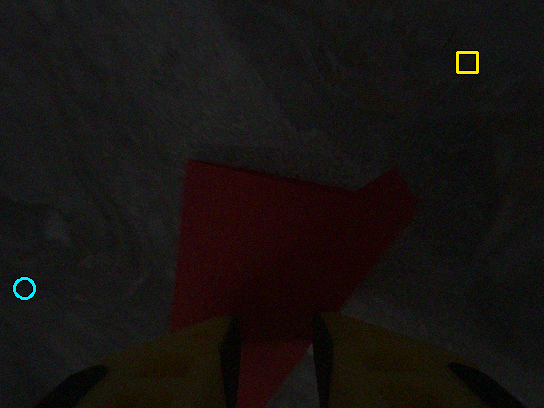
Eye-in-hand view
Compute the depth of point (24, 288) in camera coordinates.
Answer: Point (24, 288) sits about 191 mm away.
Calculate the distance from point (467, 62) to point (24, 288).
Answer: My estimate is 238 mm.
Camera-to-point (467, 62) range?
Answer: Maybe 89 mm.
